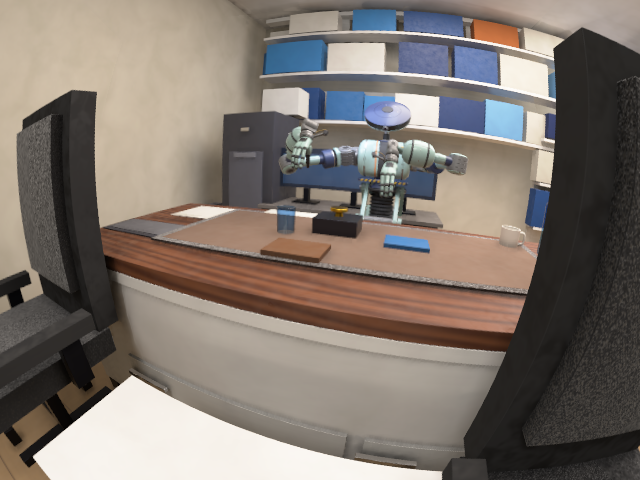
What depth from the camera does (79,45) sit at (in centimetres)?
120.1

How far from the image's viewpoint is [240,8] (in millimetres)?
2803

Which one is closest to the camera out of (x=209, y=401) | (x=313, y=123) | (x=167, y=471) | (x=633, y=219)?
(x=633, y=219)

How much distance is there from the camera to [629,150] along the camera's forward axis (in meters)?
0.18

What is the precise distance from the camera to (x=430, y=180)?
2.22 metres

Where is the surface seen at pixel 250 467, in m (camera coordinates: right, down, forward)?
(-0.125, 0.409, 0.404)

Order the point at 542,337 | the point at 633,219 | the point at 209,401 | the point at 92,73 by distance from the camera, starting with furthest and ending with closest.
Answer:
the point at 92,73, the point at 209,401, the point at 542,337, the point at 633,219

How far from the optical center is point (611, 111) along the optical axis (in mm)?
196

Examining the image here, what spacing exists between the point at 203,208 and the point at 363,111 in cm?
226.6

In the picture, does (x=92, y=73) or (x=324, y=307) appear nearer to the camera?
(x=324, y=307)

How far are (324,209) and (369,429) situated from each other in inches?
72.43

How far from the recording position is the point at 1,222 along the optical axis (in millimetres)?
978

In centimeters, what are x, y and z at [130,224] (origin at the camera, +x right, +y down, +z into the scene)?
(-84.9, -6.9, 112.1)

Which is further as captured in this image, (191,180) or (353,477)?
(191,180)

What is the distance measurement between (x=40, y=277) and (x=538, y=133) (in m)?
4.16

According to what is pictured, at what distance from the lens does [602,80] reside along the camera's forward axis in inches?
7.44

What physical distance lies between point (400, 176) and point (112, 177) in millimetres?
2069

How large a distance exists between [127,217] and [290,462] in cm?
230.2

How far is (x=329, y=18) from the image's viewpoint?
2.74 meters

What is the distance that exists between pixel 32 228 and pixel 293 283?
0.94 metres

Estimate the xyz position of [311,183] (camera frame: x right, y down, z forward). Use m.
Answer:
(-0.074, -0.490, 2.507)

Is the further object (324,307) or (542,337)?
(324,307)

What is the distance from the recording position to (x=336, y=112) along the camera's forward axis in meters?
3.06
